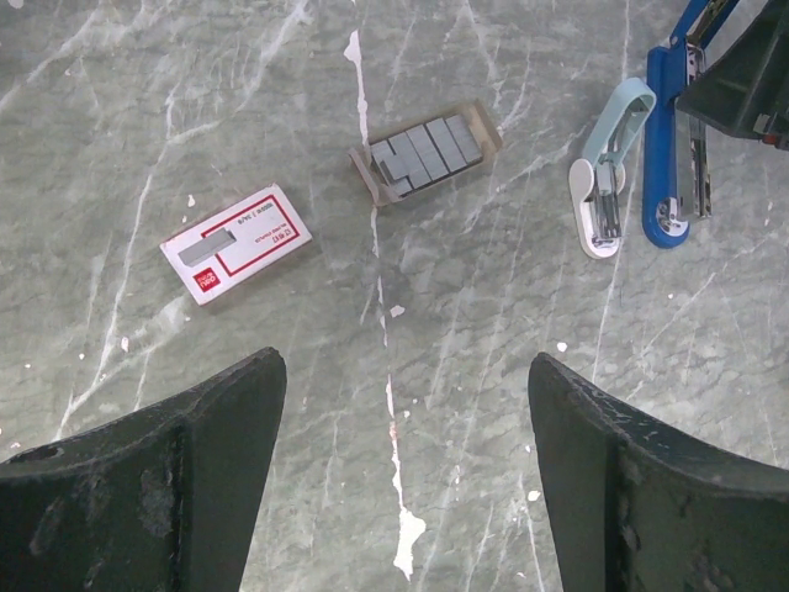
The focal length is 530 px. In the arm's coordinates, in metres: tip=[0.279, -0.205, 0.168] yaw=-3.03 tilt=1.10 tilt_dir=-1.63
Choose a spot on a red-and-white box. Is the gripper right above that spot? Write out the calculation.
Red-and-white box: pixel (255, 231)
Spot straight below the gripper: (322, 378)
Offset right in the picture ≈ -0.042 m
Offset up in the picture ≈ 0.076 m
Picture right, in the arm's axes = (cos(yaw), sin(yaw)) = (cos(-3.03), sin(-3.03)) = (-0.994, -0.111)
Picture up, in the arm's axes = (-sin(yaw), cos(yaw)) = (0.111, -0.994)
Move = offset right × picture right + offset up × picture up = -0.042 × (-0.994, -0.111) + 0.076 × (0.111, -0.994) = (0.050, -0.071) m
Goal = tip + move = (0.279, -0.205) + (0.050, -0.071) = (0.329, -0.276) m
Distance to move = √(0.050² + (-0.071)²) = 0.087 m
Lined up (within 0.02 m)? 0.087 ≥ 0.02, so no
